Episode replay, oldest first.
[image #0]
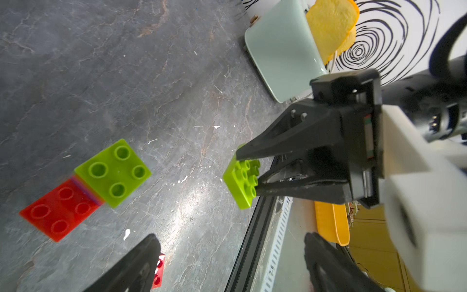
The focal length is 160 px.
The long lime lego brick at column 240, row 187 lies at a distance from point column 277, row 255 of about 35 centimeters.
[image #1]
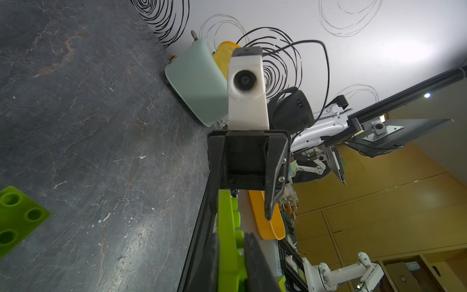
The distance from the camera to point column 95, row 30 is 37 centimeters.
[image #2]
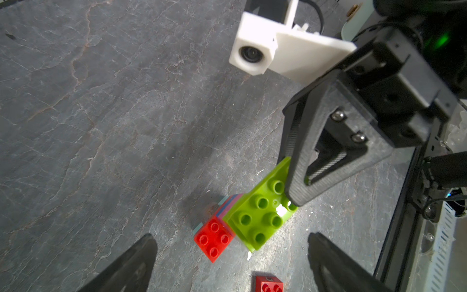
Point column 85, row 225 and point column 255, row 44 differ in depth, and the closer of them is point column 255, row 44.
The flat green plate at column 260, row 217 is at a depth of 12 centimeters.
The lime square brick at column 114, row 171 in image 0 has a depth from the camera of 11 centimeters.
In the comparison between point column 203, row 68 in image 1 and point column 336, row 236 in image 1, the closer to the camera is point column 203, row 68 in image 1.
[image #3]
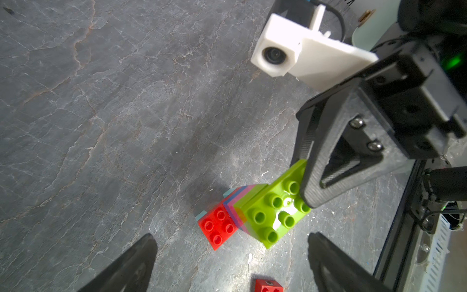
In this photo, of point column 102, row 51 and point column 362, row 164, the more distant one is point column 102, row 51.
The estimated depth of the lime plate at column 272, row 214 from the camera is 12 centimeters.
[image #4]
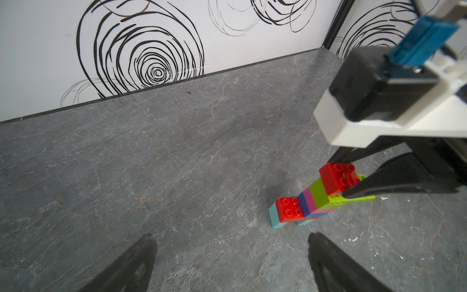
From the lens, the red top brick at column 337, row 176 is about 18 centimeters away.
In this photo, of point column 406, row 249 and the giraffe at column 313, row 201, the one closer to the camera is the giraffe at column 313, row 201.
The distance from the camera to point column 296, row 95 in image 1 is 25 centimeters.
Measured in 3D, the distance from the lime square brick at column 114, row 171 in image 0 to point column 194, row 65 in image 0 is 28 centimeters.
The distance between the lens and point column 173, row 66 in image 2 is 29 centimeters.
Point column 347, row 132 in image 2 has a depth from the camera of 12 centimeters.
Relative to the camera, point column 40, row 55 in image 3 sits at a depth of 22 centimeters.
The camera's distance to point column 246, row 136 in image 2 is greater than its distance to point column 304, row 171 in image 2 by 18 centimeters.
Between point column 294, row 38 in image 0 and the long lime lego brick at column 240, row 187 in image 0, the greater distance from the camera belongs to point column 294, row 38 in image 0.
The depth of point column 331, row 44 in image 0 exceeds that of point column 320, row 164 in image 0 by 25 centimeters.
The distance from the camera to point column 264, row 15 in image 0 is 43 centimeters.
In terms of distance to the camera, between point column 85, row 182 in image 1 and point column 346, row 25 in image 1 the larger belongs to point column 346, row 25 in image 1.
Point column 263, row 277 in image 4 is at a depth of 25 centimeters.
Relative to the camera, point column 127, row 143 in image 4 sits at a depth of 36 centimeters.
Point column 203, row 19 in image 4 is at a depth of 46 centimeters.
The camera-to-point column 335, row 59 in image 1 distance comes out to 61 centimeters.
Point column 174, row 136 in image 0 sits 27 centimeters from the camera.
